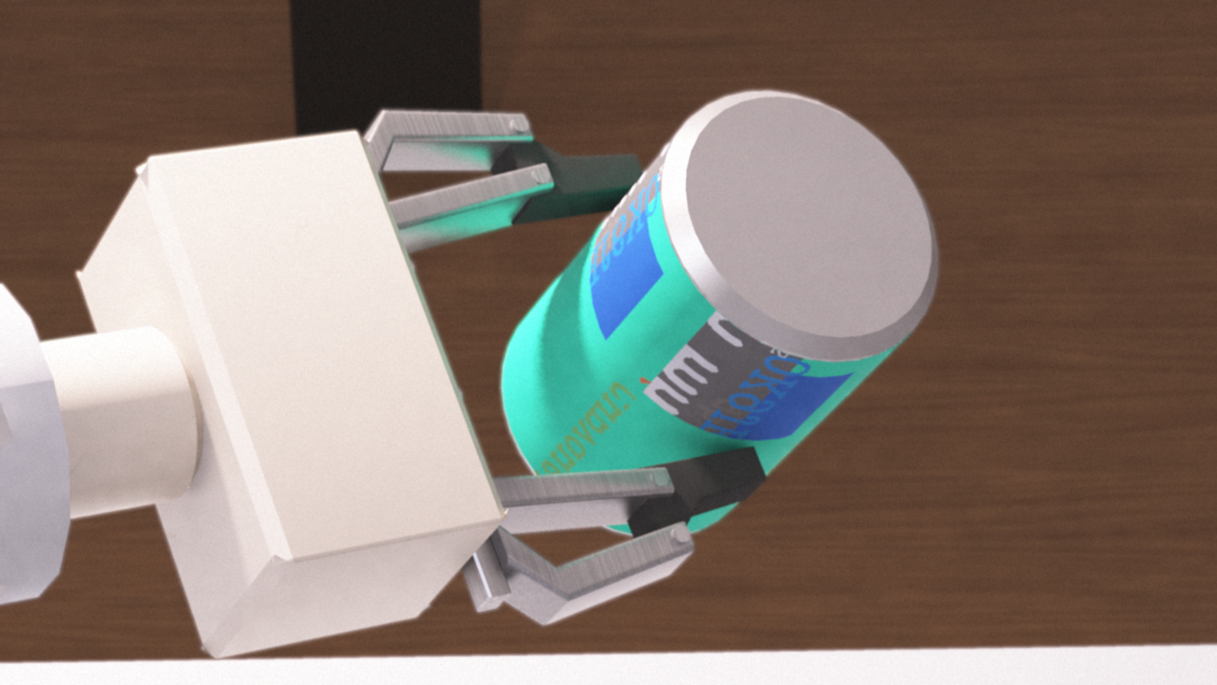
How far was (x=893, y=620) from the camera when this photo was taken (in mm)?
2201

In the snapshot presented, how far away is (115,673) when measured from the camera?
3.454 ft

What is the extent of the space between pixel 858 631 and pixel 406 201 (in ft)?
4.52

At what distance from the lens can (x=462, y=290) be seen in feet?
8.24

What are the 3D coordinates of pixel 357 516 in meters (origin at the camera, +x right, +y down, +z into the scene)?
(-0.056, 0.039, 0.779)

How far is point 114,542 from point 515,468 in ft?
0.89

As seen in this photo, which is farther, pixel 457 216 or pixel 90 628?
pixel 90 628

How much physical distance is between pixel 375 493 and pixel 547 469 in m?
0.12

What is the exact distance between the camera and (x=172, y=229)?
79.5 centimetres

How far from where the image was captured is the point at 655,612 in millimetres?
2206

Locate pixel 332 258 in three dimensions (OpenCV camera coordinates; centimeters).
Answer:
(-6.4, -1.9, 80.8)

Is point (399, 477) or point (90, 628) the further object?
point (90, 628)

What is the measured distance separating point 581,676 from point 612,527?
0.16 m

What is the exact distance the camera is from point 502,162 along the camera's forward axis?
877mm

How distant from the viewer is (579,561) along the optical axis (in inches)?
32.30

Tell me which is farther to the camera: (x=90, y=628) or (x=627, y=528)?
(x=90, y=628)

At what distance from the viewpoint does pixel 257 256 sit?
80.0cm

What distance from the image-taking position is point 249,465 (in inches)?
30.53

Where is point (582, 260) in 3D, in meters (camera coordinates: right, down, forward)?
(-0.006, -0.021, 0.872)

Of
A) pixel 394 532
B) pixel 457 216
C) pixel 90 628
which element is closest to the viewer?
pixel 394 532

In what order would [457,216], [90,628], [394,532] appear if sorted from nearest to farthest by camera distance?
[394,532] < [457,216] < [90,628]

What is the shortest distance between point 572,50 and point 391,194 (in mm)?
257

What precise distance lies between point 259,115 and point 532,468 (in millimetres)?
1846
